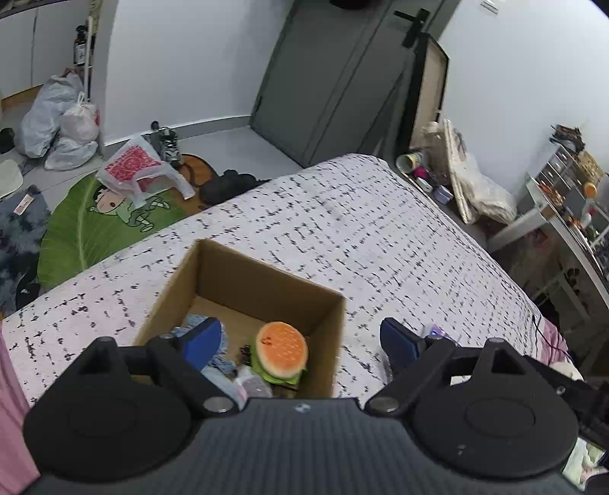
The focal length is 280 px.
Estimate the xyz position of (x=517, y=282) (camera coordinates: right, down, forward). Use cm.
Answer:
(84.3, 11.3, 86.7)

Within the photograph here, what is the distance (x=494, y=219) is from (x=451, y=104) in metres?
0.523

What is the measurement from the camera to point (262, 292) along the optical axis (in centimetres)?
28.5

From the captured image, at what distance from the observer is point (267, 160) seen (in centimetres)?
143.9

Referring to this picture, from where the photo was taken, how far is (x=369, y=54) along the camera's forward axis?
102.3cm

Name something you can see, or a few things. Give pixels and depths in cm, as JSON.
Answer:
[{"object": "cardboard box", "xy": [247, 274], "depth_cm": 27.2}, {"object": "burger plush", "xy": [281, 352], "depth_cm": 24.0}, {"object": "blue knitted toy", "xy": [225, 358], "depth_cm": 27.3}]

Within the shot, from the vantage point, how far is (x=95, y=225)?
0.787 metres

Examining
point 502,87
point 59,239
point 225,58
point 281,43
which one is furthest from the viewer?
point 281,43

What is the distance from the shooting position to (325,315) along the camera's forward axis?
28.8 cm

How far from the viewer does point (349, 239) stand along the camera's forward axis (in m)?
0.472

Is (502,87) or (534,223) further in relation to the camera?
(502,87)

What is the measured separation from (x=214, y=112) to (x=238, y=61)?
31.1 cm

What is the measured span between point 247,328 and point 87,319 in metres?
0.183

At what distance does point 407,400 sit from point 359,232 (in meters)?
0.436

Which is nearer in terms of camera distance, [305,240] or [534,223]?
[305,240]

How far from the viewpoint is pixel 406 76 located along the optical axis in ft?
2.296

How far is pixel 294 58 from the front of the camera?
4.098 feet

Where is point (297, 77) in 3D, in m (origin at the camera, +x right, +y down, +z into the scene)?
(-0.021, -0.930, 1.291)
